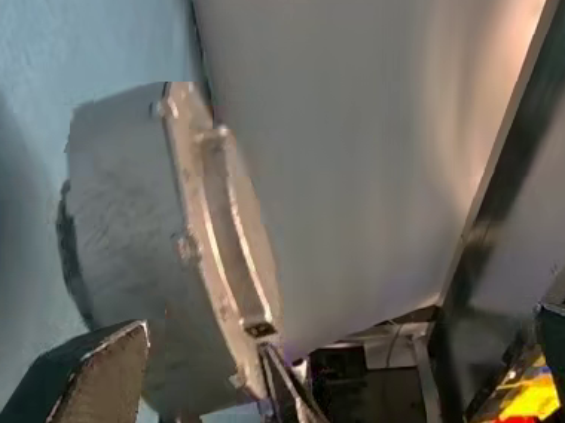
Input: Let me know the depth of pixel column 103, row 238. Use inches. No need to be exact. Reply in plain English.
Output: About 5 in.
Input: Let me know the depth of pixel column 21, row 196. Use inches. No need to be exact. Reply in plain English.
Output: About 7 in.
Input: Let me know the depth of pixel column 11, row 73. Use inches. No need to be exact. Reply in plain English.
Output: About 7 in.
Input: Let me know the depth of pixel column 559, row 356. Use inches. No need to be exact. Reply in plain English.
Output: About 4 in.
